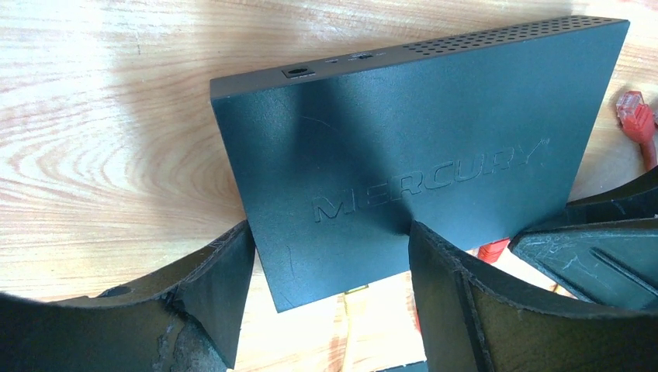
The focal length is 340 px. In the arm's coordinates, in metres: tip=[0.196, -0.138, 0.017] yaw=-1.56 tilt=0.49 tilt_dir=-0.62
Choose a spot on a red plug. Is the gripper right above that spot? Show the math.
Red plug: pixel (634, 112)
Spot straight below the gripper: (331, 228)
Error right in the picture ≈ 0.167 m
Error up in the picture ≈ 0.041 m
Picture right, in the arm's axes = (cos(yaw), sin(yaw)) = (cos(-1.56), sin(-1.56)) = (0.011, -1.000)
Picture up, in the arm's axes = (-sin(yaw), cos(yaw)) = (1.000, 0.011)
Move = error right × picture right + error up × picture up = 0.167 × (0.011, -1.000) + 0.041 × (1.000, 0.011) = (0.043, -0.167) m
Goal = tip + move = (0.196, -0.138) + (0.043, -0.167) = (0.239, -0.305) m
Distance to move = √(0.043² + (-0.167)²) = 0.172 m
Lined up (within 0.02 m)? 0.172 ≥ 0.02, so no
